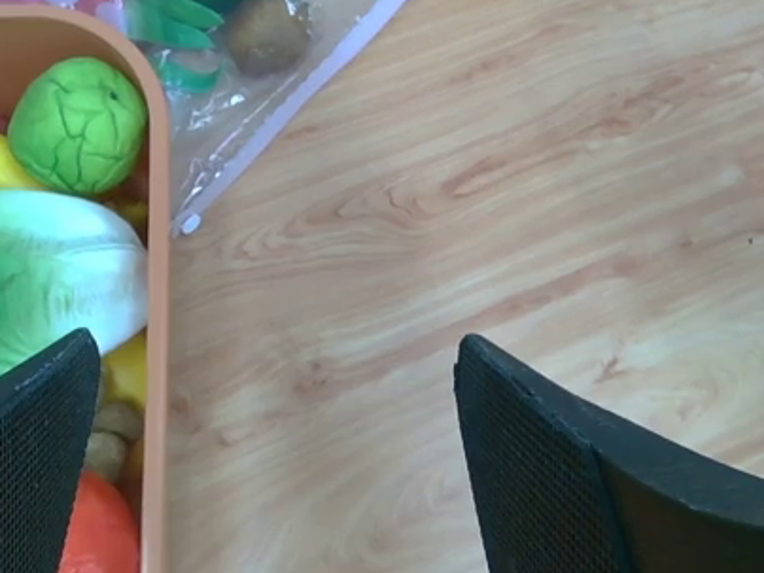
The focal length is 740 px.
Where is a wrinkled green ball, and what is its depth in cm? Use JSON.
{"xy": [76, 129], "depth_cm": 35.6}
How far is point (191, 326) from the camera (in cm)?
49.9
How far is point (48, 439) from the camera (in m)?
0.116
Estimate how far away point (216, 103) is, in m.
0.522
